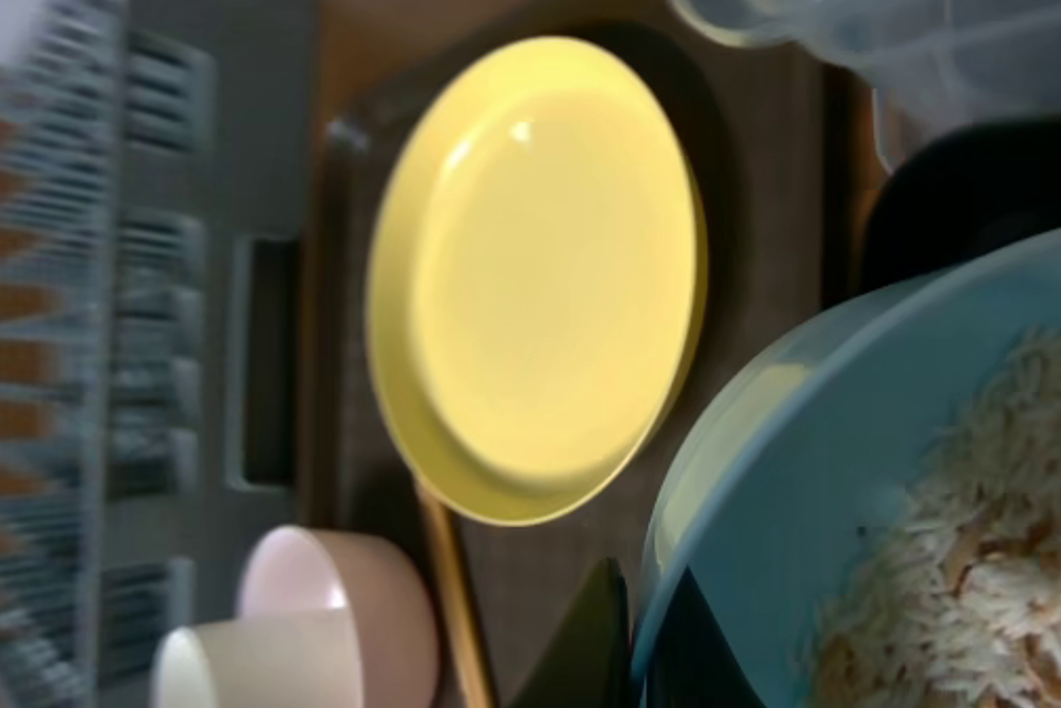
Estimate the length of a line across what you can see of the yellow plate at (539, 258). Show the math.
Physical size ≈ 17.9 cm
Edge pixels: (535, 38), (535, 521)
Apparent size = 521 - 38 = 483 px
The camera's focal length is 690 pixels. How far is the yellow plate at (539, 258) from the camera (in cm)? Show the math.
Depth = focal length * physical size / apparent size = 690 * 17.9 / 483 = 25.6 cm
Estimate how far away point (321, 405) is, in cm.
39.4
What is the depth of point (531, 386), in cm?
28.2
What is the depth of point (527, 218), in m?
0.283
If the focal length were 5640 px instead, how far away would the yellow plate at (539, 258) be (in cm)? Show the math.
Depth = focal length * physical size / apparent size = 5640 * 17.9 / 483 = 209.0 cm
